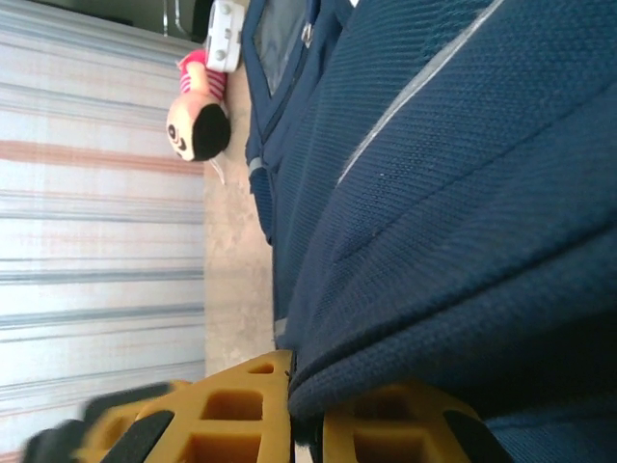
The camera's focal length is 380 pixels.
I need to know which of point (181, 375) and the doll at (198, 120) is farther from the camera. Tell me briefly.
Point (181, 375), I'd say.
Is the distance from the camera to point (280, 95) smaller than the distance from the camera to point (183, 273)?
Yes
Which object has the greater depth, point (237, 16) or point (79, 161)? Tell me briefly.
Point (79, 161), by depth.
